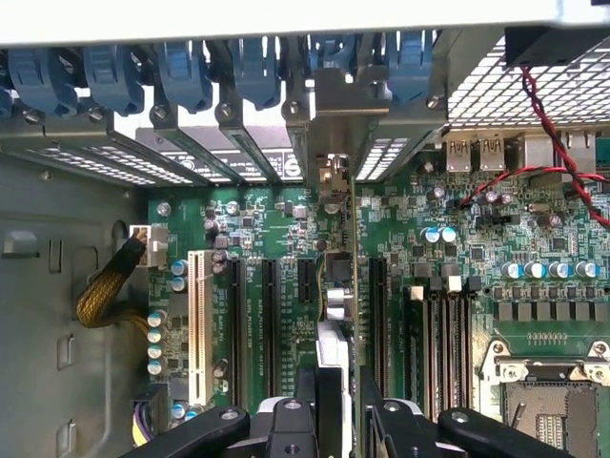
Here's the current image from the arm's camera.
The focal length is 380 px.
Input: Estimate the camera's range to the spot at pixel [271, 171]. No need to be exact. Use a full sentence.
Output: Relative to the camera, the spot at pixel [271, 171] sits at a depth of 0.19 meters.
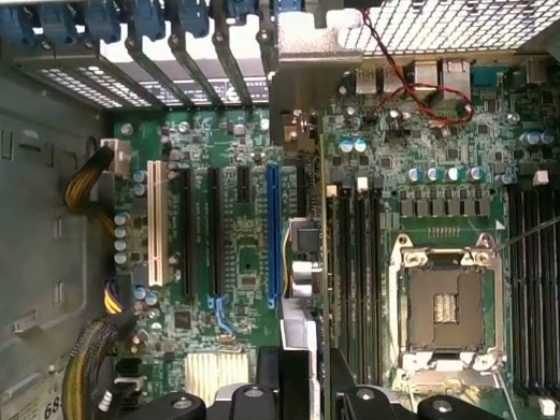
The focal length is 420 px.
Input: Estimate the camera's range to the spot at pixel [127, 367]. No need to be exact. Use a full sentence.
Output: Relative to the camera, the spot at pixel [127, 367] sits at a depth of 0.30 meters.
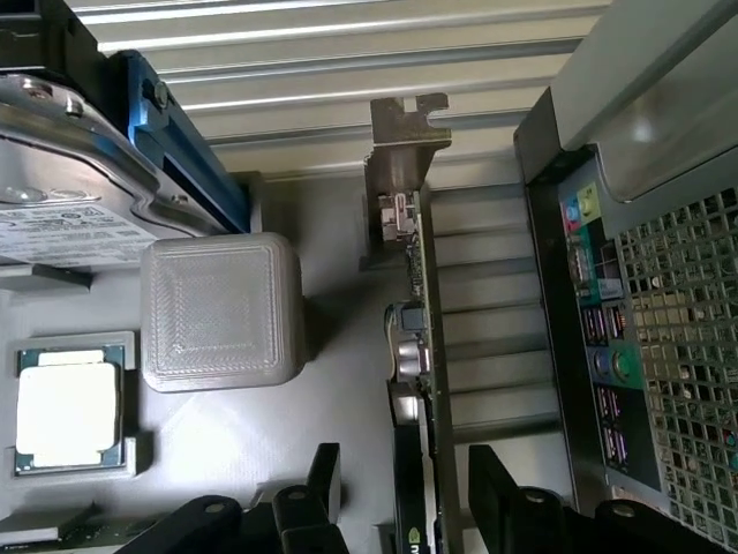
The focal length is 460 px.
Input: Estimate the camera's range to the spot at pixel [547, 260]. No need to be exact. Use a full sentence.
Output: Relative to the camera, the spot at pixel [547, 260] sits at a depth of 0.22 meters.
